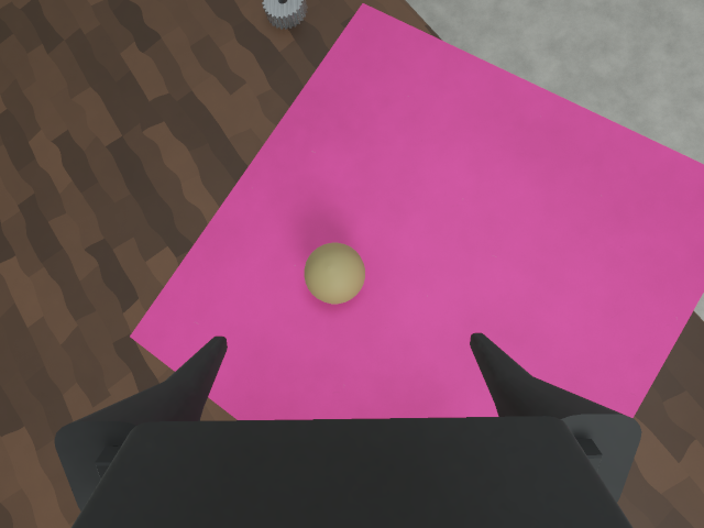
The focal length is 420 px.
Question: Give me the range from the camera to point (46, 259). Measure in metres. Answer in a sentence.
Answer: From the lens, point (46, 259) is about 0.350 metres away.

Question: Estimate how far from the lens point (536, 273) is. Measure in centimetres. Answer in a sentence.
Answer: Point (536, 273) appears at a camera distance of 29.8 centimetres.

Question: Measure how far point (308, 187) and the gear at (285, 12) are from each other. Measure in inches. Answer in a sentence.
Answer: Measured point to point, point (308, 187) and the gear at (285, 12) are 6.0 inches apart.

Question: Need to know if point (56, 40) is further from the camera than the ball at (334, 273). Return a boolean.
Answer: true

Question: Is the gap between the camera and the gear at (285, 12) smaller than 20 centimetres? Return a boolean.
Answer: false

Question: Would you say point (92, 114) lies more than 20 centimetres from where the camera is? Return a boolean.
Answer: true

